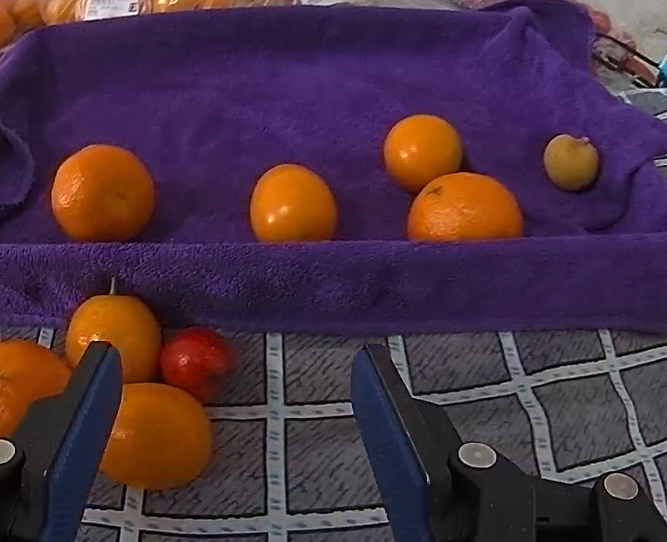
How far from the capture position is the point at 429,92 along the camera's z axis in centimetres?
28.3

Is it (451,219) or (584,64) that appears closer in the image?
(451,219)

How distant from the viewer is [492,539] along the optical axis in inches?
2.53

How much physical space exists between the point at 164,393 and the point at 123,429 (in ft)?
0.051

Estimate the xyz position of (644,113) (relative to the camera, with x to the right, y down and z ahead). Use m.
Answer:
(0.159, -0.071, 0.214)

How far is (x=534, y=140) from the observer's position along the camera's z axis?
258 millimetres

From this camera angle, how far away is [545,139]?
258 millimetres

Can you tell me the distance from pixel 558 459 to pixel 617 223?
11.7cm

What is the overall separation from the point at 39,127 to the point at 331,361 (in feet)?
0.670

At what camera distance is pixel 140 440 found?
123 mm

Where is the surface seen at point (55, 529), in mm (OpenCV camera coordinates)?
(-40, 41, 62)

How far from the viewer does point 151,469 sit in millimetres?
124

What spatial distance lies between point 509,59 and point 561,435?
0.224 meters

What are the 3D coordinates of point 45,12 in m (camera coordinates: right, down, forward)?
(-0.232, -0.213, 0.335)

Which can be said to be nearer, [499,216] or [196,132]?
[499,216]

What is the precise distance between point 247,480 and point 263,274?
0.205ft

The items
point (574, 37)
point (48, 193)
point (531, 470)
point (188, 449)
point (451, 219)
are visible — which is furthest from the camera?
point (574, 37)

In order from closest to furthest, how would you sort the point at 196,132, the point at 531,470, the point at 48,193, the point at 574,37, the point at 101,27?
1. the point at 531,470
2. the point at 48,193
3. the point at 196,132
4. the point at 101,27
5. the point at 574,37

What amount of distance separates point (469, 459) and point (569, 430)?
9.7cm

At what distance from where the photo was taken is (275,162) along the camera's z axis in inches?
9.11

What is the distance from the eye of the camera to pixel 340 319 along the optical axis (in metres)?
0.171

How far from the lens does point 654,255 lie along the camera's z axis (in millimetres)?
167

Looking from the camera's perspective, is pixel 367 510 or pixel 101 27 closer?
pixel 367 510
